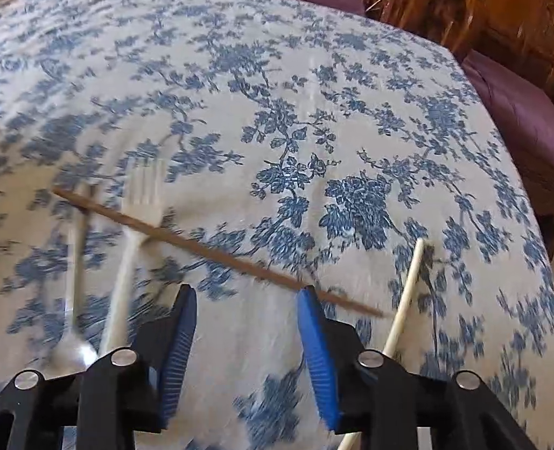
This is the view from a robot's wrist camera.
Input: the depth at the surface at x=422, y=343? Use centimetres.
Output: 16.5 cm
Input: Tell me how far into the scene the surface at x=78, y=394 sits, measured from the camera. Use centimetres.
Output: 6.4 cm
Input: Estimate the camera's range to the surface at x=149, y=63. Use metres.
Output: 0.284 m
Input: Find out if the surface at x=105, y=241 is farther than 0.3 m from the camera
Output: nope
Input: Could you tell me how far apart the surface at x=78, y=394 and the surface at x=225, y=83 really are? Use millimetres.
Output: 272 mm
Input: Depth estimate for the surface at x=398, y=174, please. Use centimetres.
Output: 24.4 cm
